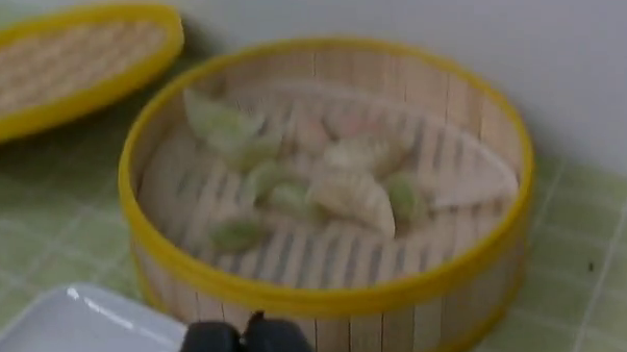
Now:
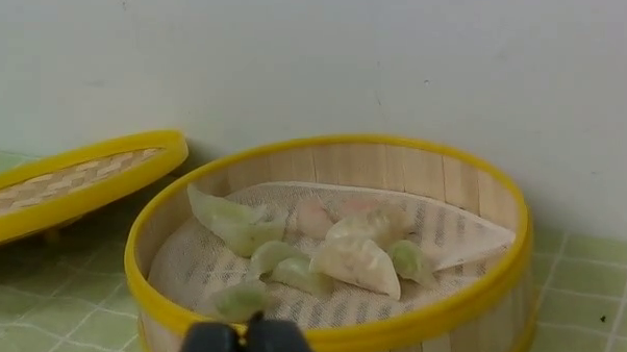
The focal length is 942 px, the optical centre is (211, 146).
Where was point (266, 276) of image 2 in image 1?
[260, 201]
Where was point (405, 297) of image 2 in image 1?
[399, 237]
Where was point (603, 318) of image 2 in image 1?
[591, 265]
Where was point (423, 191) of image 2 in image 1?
[425, 102]
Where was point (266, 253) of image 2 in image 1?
[261, 177]
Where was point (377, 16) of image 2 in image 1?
out of view
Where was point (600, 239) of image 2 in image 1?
[597, 169]
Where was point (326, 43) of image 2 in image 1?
out of view
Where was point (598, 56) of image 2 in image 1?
out of view
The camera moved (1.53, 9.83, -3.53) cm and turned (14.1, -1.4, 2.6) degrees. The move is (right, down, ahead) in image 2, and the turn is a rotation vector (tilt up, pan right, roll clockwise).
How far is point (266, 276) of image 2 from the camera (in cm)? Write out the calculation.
Same point in image 1: (260, 201)
Lens distortion: small
Without the rotation = (260, 201) rotated by (-14.1, 1.4, -2.6) degrees = (294, 439)
Parallax in y = 439 - 276 = 163 px
Pixels from centre = 439 - 146 = 293 px
Depth = (focal length * move down - pixels from centre * move ahead) / parallax = (942 * 9.83 - 293 * (-3.53)) / 163 = (9259.86 - (-1034.29)) / 163 = 10294.15 / 163 = 63.2 cm
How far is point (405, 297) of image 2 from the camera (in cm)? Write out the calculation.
Same point in image 1: (399, 237)
Lens distortion: small
Without the rotation = (399, 237) rotated by (-14.1, 1.4, -2.6) degrees = (444, 473)
Parallax in y = 473 - 297 = 176 px
Pixels from centre = 473 - 146 = 327 px
Depth = (focal length * move down - pixels from centre * move ahead) / parallax = (942 * 9.83 - 327 * (-3.53)) / 176 = (9259.86 - (-1154.31)) / 176 = 10414.17 / 176 = 59.2 cm
